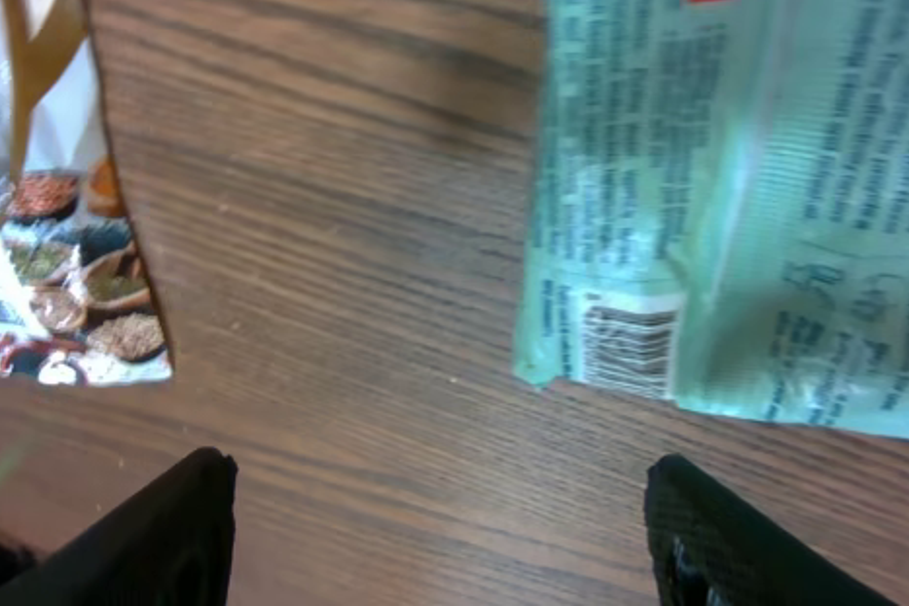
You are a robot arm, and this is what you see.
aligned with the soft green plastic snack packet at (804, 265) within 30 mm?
No.
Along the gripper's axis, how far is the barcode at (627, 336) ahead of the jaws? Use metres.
0.011 m.
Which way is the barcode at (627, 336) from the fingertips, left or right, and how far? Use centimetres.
2.6 cm right.
